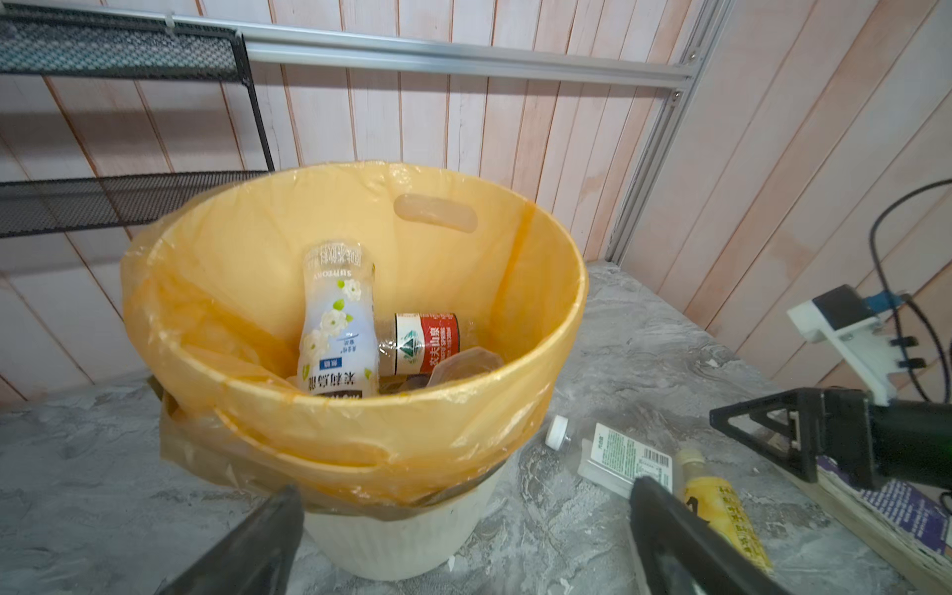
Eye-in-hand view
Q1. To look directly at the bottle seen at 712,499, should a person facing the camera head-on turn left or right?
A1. left

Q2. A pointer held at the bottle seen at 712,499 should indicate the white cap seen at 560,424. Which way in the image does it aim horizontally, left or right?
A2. left

